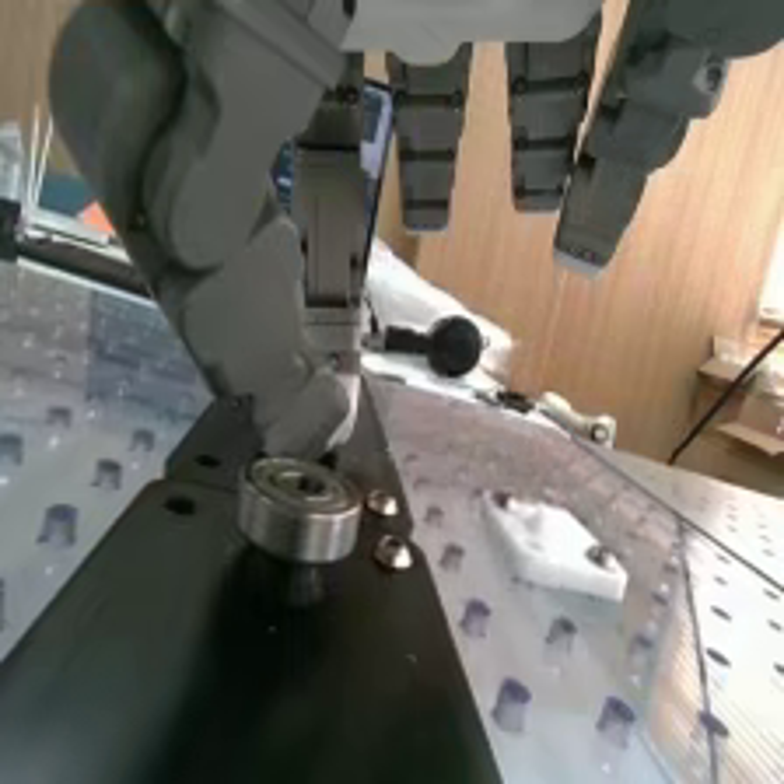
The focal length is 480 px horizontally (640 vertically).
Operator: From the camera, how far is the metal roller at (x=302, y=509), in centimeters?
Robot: 9 centimeters
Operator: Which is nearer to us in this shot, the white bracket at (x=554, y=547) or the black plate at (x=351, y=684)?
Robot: the black plate
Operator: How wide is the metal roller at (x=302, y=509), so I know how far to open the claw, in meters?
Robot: 0.02 meters
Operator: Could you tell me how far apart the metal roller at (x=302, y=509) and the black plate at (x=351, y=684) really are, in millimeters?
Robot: 23 millimeters
